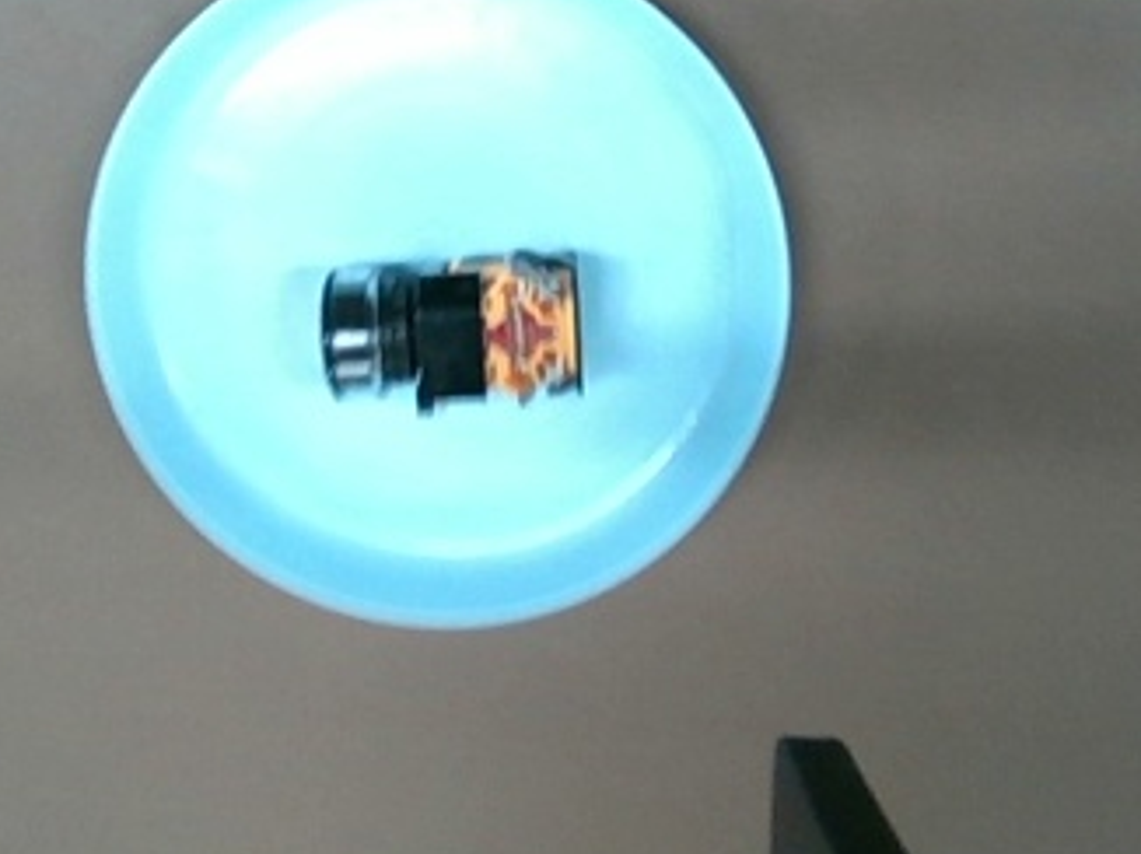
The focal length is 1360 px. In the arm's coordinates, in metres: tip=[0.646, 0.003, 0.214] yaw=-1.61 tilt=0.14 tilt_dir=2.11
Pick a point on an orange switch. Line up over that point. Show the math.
Orange switch: at (456, 334)
Spot straight below the gripper: (513, 397)
Offset right in the picture: about -0.012 m
Offset up in the picture: about 0.024 m
Picture right, in the arm's axes = (cos(yaw), sin(yaw)) = (cos(-1.61), sin(-1.61)) = (-0.039, -0.999)
Picture up, in the arm's axes = (-sin(yaw), cos(yaw)) = (0.999, -0.039)
Move = offset right * picture right + offset up * picture up = -0.012 * (-0.039, -0.999) + 0.024 * (0.999, -0.039) = (0.024, 0.011) m
Goal = tip + move = (0.646, 0.003) + (0.024, 0.011) = (0.670, 0.014) m
Distance to move = sqrt(0.024^2 + 0.011^2) = 0.026 m
Already lined up (within 0.02 m)? 0.026 >= 0.02, so no
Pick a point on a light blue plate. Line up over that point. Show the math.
Light blue plate: at (201, 145)
Spot straight below the gripper: (513, 397)
Offset right in the picture: about -0.083 m
Offset up in the picture: about 0.071 m
Picture right, in the arm's axes = (cos(yaw), sin(yaw)) = (cos(-1.61), sin(-1.61)) = (-0.039, -0.999)
Picture up, in the arm's axes = (-sin(yaw), cos(yaw)) = (0.999, -0.039)
Move = offset right * picture right + offset up * picture up = -0.083 * (-0.039, -0.999) + 0.071 * (0.999, -0.039) = (0.074, 0.080) m
Goal = tip + move = (0.646, 0.003) + (0.074, 0.080) = (0.720, 0.083) m
Distance to move = sqrt(0.074^2 + 0.080^2) = 0.109 m
Already lined up (within 0.02 m)? 0.109 >= 0.02, so no
